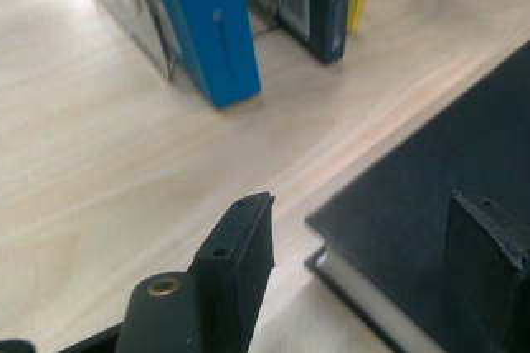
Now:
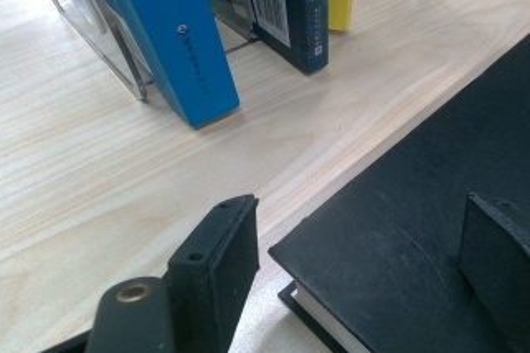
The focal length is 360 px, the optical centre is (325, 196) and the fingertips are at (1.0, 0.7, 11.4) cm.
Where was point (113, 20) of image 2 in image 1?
[151, 0]
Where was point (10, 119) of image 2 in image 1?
[49, 92]
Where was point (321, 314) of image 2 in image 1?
[349, 274]
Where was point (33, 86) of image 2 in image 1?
[68, 62]
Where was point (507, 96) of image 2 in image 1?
[516, 91]
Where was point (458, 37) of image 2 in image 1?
[468, 32]
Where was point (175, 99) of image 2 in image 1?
[203, 81]
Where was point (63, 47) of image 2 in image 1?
[93, 24]
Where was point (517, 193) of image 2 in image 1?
[520, 180]
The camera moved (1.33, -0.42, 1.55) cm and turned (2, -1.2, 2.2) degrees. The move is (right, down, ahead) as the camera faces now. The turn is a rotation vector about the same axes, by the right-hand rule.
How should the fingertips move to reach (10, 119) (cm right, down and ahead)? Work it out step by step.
Same point in image 1: (49, 92)
Lens distortion: small
Corrected for the turn = (49, 92) rotated by (-2, 1.2, -2.2) degrees = (60, 117)
Disparity in x = 60 - 10 = 50 px
Pixels from centre = 60 - 325 = -265 px
Depth = (focal length * move right - pixels from centre * move ahead) / disparity = (360 * 1.33 - (-265) * 1.55) / 50 = (478.8 - (-410.75)) / 50 = 889.55 / 50 = 17.8 cm
Right of the camera ≈ -15.8 cm
Down from the camera ≈ -3.9 cm
From the fingertips = (right, down, depth) - fingertips = (-15.8, -3.9, 17.8) - (1.0, 0.7, 11.4) = (-16.8, -4.6, 6.4) cm
Would closing now pinch that exact spot? no
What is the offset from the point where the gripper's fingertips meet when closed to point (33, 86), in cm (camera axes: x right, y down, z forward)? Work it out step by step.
Same point in image 1: (68, 62)
Lens distortion: small
Corrected for the turn = (68, 62) rotated by (-2, 1.2, -2.2) degrees = (78, 87)
Disparity in x = 78 - 33 = 45 px
Pixels from centre = 78 - 325 = -247 px
Depth = (focal length * move right - pixels from centre * move ahead) / disparity = (360 * 1.33 - (-247) * 1.55) / 45 = (478.8 - (-382.85)) / 45 = 861.65 / 45 = 19.1 cm
Right of the camera ≈ -15.7 cm
Down from the camera ≈ -6.0 cm
From the fingertips = (right, down, depth) - fingertips = (-15.7, -6.0, 19.1) - (1.0, 0.7, 11.4) = (-16.7, -6.7, 7.7) cm
Would closing now pinch that exact spot? no
